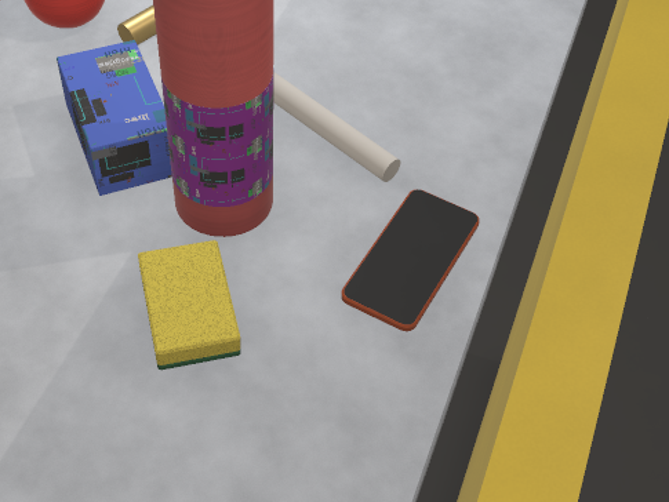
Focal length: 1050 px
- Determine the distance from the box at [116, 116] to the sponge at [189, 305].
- 19.3 cm
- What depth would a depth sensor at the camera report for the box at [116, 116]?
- 91.8 cm
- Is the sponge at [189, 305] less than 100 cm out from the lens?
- Yes
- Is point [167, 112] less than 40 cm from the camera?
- No
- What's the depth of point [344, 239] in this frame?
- 92.3 cm
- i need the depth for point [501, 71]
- 107.0 cm
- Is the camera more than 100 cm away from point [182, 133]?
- No
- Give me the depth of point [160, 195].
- 94.5 cm
